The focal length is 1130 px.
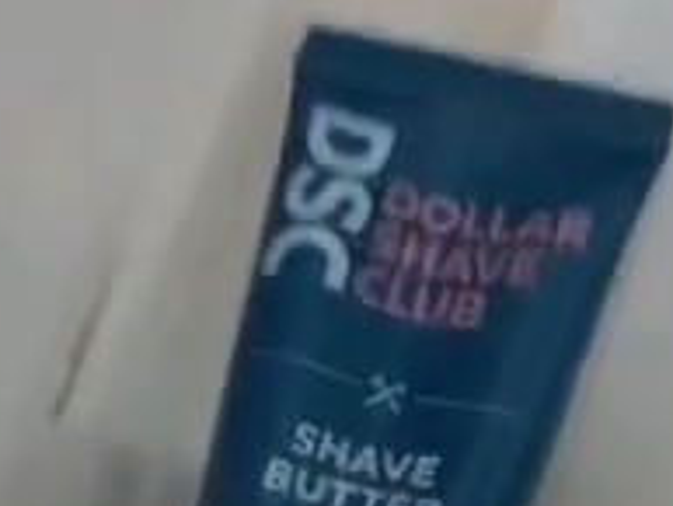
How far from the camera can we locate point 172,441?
13.6 centimetres

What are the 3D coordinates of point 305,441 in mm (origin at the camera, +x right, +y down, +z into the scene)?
(-3, 19, 113)

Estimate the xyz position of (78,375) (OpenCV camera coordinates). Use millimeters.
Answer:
(-31, 15, 140)

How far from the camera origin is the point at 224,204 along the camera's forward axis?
14.4 centimetres

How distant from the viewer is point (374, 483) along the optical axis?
4.37 inches

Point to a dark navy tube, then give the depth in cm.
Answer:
(374,486), 11.1 cm

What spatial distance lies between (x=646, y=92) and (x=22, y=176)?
80 millimetres

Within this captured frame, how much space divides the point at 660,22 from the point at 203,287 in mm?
66

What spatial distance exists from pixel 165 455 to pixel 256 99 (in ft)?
0.152

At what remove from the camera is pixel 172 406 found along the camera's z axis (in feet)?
0.450

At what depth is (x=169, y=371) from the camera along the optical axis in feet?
0.454

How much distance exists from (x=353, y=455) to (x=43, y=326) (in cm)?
5.0

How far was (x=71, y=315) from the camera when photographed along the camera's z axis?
0.142 meters

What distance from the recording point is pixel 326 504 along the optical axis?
11.1 centimetres

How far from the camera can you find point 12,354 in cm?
14.1
